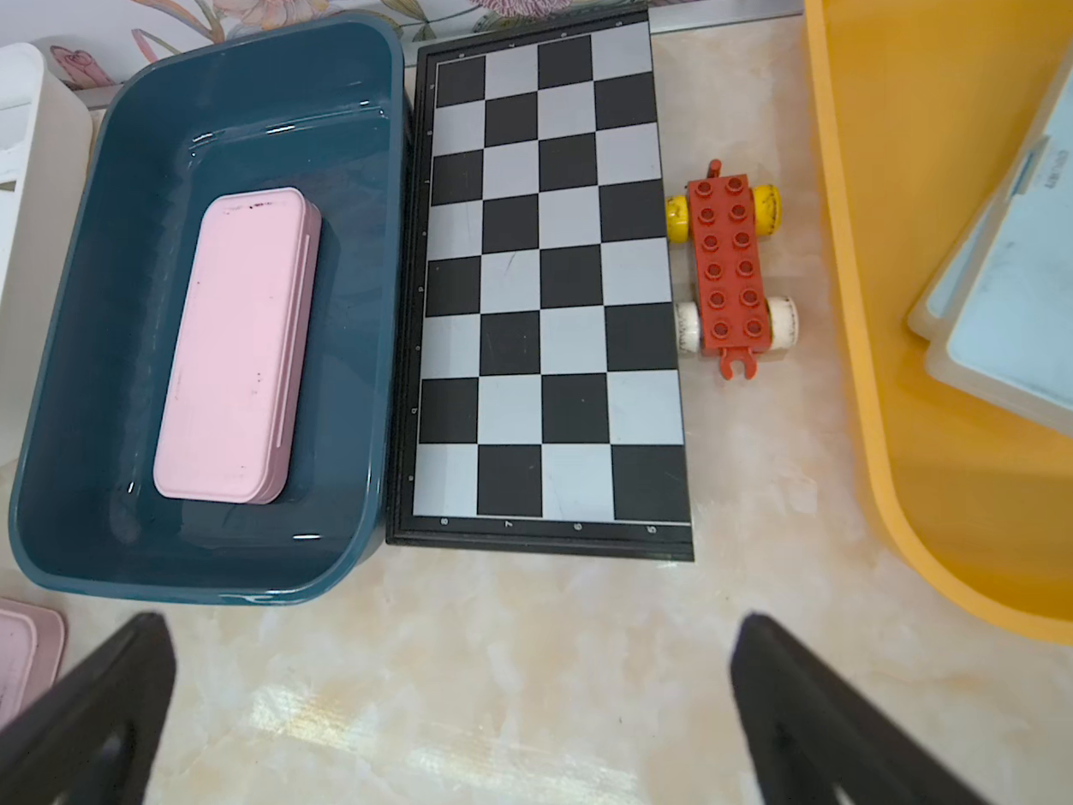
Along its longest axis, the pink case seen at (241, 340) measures 197 mm.
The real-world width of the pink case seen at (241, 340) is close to 90 mm.
